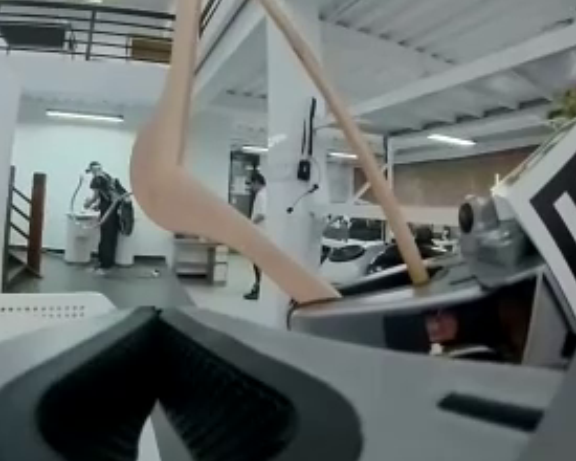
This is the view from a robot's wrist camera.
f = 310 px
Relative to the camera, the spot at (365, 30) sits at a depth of 2.53 m.
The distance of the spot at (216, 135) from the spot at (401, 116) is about 3.84 m.
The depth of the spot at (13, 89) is 1.59 m.
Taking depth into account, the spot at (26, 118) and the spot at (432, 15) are 5.26 m apart.
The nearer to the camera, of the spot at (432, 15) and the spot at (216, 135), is the spot at (432, 15).
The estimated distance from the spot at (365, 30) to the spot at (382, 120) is 1.52 m.
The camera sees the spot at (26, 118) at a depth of 3.41 m.
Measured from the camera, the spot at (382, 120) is 1.57 m away.
